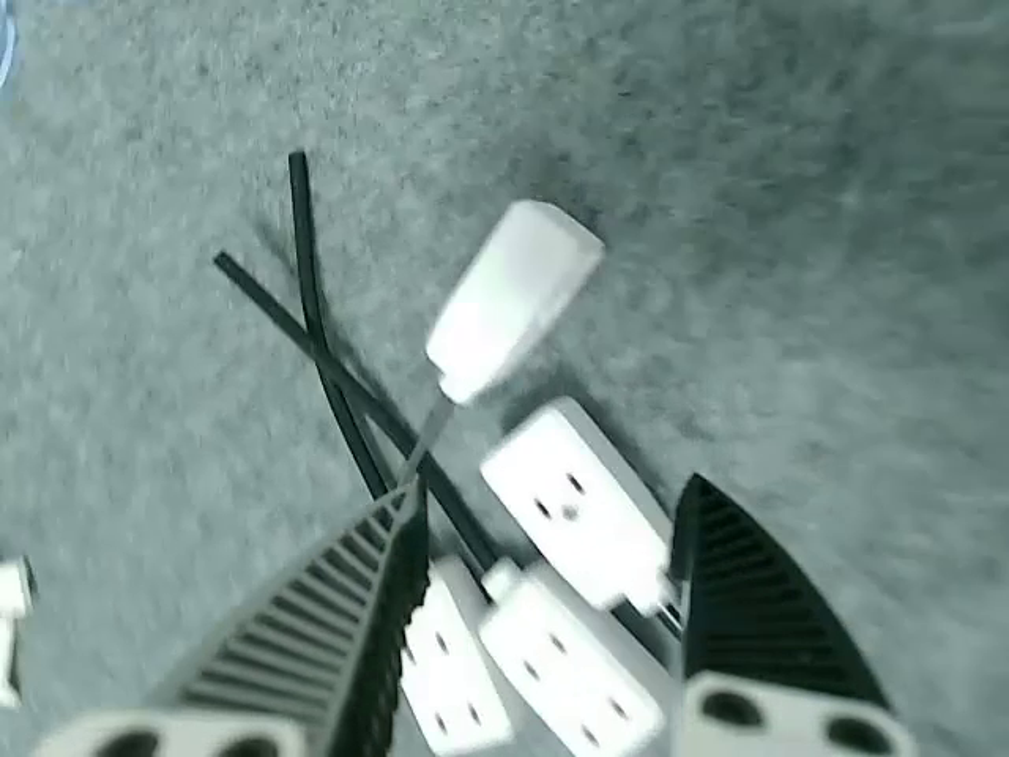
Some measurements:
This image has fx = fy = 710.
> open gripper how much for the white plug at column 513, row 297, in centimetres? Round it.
3 centimetres
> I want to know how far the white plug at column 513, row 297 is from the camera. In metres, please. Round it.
0.19 metres
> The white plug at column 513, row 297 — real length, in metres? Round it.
0.06 metres
